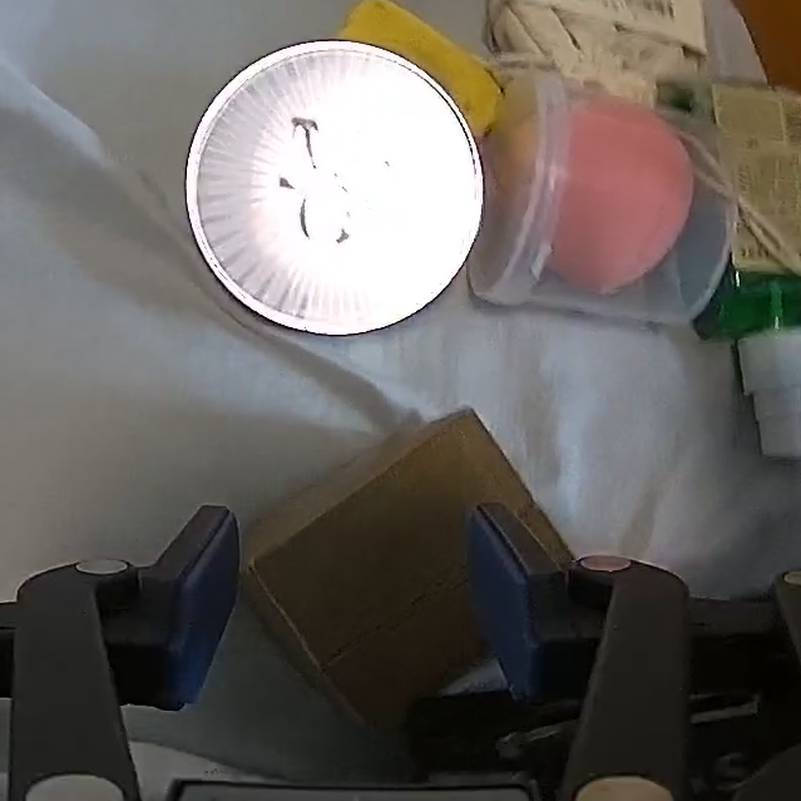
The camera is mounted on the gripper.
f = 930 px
> If a robot asked for the item further left, in the camera's view, chose wrongly, which did it take, the round white compact at 335,188 or the green bottle at 785,212?
the green bottle
> Moving the green bottle at 785,212 the least distance sideways to touch a side border, which border, right or left, would it touch?
right
> Which side of the pink sponge at 599,208 would I tap, left or right as seen in the image, to move it closer to the round white compact at 335,188?
right
